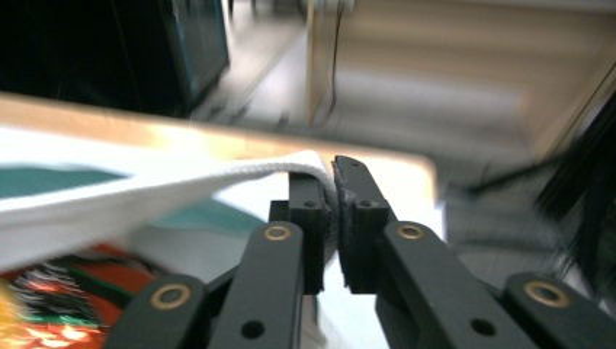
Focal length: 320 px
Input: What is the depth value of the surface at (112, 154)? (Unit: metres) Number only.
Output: 0.424
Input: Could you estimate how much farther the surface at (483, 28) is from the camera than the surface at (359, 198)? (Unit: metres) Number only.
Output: 1.139
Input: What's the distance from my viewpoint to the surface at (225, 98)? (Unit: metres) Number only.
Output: 1.943
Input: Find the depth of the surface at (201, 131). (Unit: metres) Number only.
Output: 0.498
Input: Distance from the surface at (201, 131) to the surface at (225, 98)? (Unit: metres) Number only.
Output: 1.537
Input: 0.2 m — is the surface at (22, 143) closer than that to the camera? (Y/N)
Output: N.
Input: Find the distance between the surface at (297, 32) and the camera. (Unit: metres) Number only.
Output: 2.866
